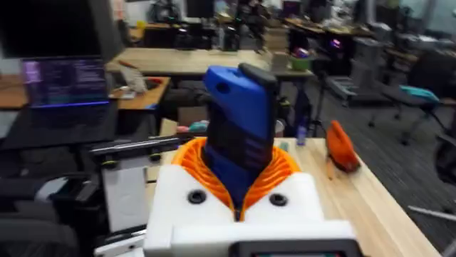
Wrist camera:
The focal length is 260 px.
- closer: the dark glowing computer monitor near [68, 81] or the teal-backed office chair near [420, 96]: The dark glowing computer monitor
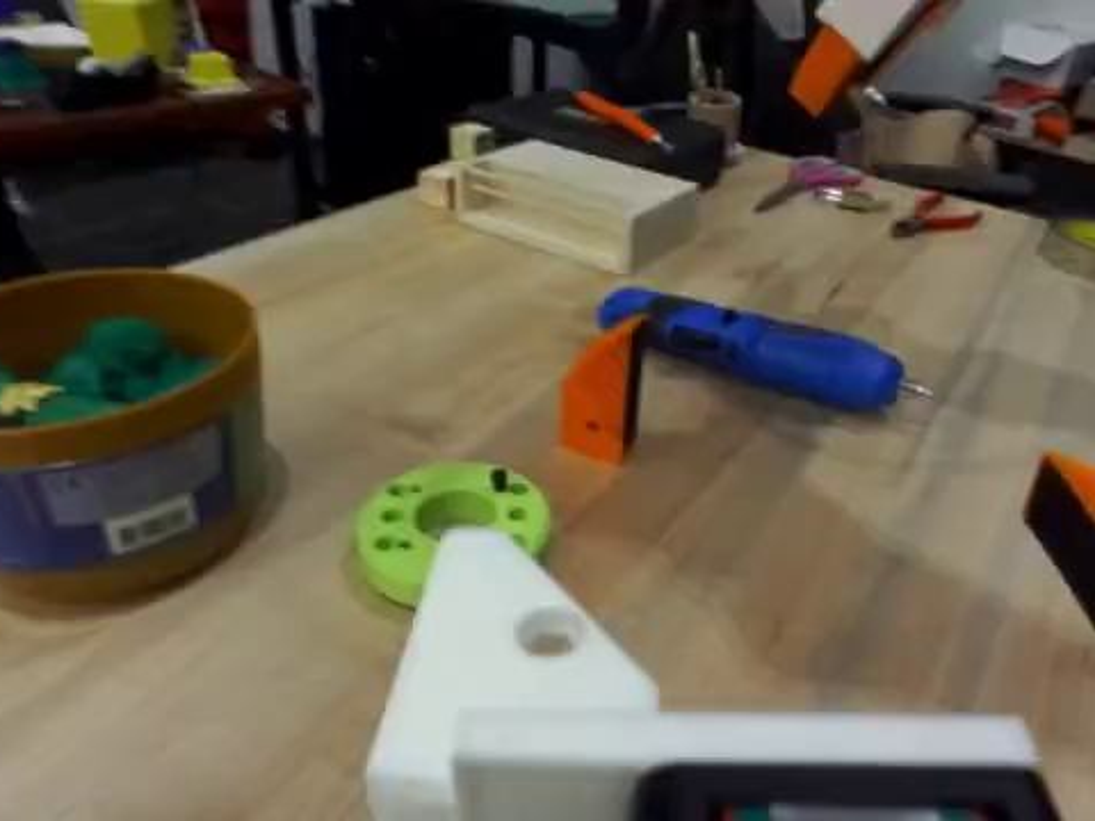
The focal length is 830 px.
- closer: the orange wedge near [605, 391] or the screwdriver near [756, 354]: The orange wedge
